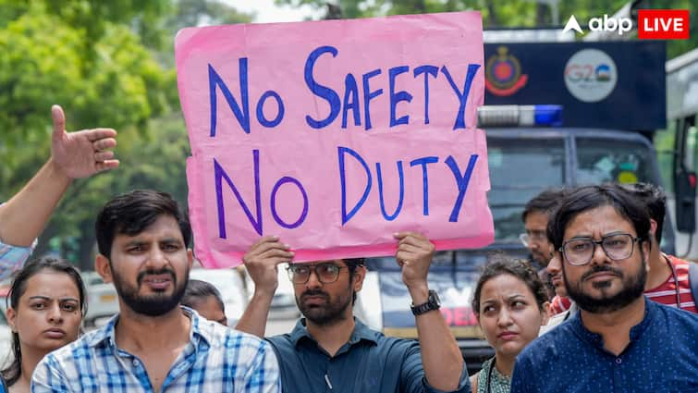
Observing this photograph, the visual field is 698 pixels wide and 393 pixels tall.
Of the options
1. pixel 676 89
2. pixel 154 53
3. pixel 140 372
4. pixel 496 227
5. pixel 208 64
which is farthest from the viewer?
pixel 154 53

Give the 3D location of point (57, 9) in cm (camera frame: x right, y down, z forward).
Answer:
(-397, -255, 1486)

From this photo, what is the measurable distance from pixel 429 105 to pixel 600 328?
1113 millimetres

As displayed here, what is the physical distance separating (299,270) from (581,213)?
1247mm

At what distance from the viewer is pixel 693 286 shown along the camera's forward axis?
4.21m

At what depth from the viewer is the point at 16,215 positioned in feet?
12.4

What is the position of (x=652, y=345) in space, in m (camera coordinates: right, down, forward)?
(0.94, 0.46, 3.36)

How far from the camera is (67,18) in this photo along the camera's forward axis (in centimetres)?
1530

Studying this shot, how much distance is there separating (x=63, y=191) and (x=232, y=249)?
2.10 ft

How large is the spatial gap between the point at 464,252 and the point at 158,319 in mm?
4930

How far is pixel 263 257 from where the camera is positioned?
3.91 meters

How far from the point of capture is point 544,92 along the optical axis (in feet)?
29.2

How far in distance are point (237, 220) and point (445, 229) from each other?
763 millimetres

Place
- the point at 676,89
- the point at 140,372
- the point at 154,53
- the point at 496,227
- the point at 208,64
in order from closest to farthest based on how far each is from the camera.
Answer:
the point at 140,372
the point at 208,64
the point at 496,227
the point at 676,89
the point at 154,53

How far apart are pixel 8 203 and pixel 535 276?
226 cm

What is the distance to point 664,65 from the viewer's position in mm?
9023

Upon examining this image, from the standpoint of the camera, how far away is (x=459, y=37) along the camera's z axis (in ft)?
13.5

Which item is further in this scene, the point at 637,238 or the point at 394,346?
the point at 394,346

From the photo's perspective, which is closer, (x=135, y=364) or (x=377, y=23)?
(x=135, y=364)

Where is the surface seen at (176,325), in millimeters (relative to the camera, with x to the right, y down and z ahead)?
(-561, 420, 3535)

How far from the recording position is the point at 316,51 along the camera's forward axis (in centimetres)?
412

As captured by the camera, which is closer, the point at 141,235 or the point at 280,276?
the point at 141,235

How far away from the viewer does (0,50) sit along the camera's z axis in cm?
2091
